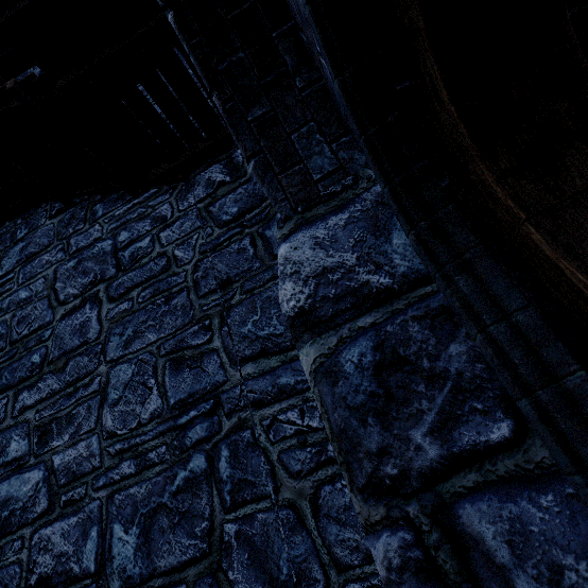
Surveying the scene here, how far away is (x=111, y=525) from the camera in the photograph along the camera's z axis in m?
3.22

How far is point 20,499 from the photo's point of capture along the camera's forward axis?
3.73 metres

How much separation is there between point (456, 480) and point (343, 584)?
195cm

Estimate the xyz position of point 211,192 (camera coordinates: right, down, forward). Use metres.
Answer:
(-1.10, -1.38, 4.66)

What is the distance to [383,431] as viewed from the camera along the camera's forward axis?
4.03ft

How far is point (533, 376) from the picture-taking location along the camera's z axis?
80cm

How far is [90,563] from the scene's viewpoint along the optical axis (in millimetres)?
3150

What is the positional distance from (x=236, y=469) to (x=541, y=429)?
2755 millimetres

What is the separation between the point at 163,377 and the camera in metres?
3.69

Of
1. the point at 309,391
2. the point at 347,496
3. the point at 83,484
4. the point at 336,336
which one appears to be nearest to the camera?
the point at 336,336

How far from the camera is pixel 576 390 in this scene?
74 centimetres

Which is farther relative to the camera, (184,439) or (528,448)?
(184,439)

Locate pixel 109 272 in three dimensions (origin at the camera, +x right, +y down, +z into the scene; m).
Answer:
(-2.49, -0.30, 4.74)

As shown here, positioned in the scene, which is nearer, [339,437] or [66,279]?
[339,437]

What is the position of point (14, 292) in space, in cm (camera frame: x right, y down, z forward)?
(-422, -3, 536)

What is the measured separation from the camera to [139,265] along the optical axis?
4.58m

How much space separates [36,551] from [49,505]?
375 mm

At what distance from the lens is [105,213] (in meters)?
5.36

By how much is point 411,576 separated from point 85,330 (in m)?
4.55

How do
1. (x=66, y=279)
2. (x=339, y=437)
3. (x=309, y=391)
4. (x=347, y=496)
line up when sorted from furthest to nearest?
(x=66, y=279), (x=309, y=391), (x=347, y=496), (x=339, y=437)

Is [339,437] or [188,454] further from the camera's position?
[188,454]

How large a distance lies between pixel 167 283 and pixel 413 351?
359 cm

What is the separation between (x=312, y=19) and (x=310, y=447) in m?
2.80
